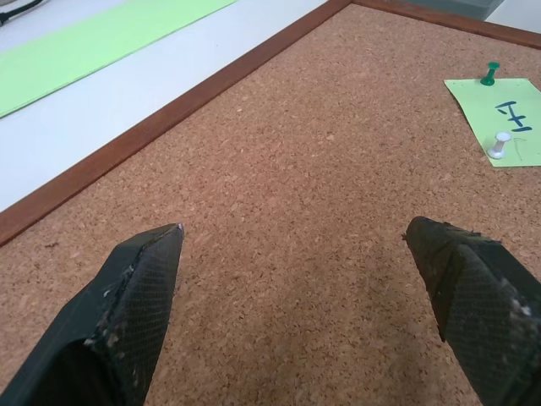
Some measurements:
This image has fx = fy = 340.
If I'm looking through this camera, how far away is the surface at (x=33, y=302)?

13.3 cm.

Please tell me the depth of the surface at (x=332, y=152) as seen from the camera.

17.6 cm.

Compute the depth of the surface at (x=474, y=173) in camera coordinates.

16.2 cm.

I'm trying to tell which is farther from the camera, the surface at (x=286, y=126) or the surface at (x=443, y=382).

The surface at (x=286, y=126).

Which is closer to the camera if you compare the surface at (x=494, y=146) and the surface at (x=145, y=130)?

The surface at (x=494, y=146).

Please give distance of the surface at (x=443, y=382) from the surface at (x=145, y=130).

18.7 cm.

